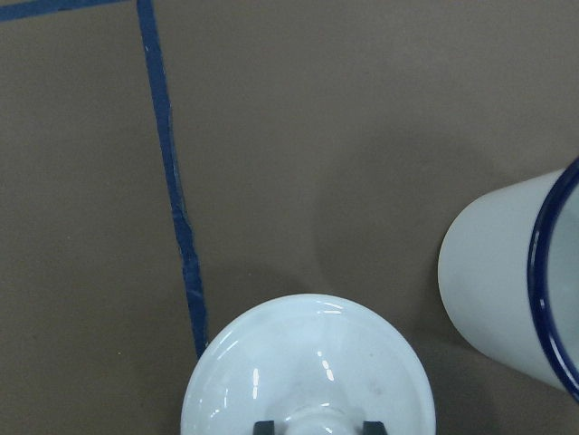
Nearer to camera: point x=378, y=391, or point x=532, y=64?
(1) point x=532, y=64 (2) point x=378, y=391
2
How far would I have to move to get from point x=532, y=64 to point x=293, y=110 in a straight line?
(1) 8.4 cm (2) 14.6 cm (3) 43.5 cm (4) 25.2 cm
2
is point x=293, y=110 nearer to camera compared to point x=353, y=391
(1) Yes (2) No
2
